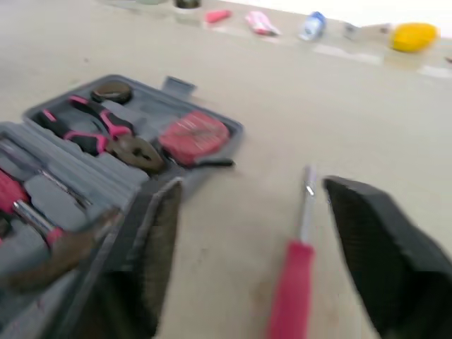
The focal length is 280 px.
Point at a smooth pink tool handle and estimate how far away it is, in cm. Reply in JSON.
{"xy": [291, 308], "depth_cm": 14.9}
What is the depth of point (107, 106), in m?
0.289
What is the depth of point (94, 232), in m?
0.181
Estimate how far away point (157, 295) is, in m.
0.069
